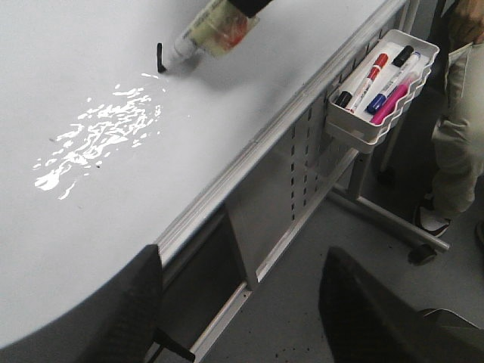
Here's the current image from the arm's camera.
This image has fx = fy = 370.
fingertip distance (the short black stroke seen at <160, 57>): 21 centimetres
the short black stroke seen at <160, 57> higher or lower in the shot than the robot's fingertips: higher
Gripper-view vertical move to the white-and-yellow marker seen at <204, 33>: up
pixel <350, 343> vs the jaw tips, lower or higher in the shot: lower
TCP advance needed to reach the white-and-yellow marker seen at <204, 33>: 18 centimetres
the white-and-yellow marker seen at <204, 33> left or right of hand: left
